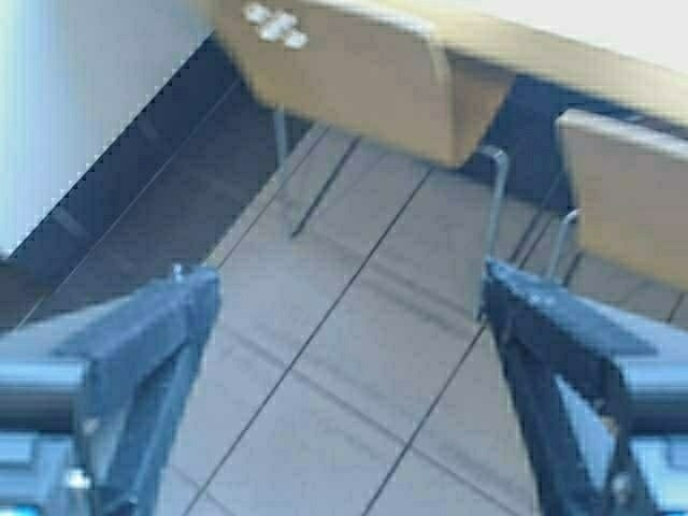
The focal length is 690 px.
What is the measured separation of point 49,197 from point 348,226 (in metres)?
0.627

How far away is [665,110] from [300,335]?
864 mm

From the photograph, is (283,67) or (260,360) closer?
(283,67)

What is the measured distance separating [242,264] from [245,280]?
3.8 cm

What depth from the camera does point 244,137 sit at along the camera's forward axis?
5.432 ft

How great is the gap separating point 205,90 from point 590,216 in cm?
112.4

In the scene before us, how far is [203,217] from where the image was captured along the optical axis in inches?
62.01

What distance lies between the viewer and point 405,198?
1.496m

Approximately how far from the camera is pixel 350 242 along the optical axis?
4.830 feet

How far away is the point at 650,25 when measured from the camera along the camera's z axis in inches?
28.43

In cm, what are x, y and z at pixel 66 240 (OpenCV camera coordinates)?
(-68.1, -0.2, 152.6)

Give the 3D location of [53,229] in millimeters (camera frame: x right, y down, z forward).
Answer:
(-689, -25, 1483)

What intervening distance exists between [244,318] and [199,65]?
608 mm

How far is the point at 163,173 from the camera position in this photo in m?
1.654

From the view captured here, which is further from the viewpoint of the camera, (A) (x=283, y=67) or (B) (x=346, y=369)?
(B) (x=346, y=369)

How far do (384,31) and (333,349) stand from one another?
771 mm

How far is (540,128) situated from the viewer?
150.8 cm

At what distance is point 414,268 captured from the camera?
4.645ft

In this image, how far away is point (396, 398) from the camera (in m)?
1.302

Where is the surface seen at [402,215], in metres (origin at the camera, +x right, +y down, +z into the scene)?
(0.062, -0.055, 1.480)
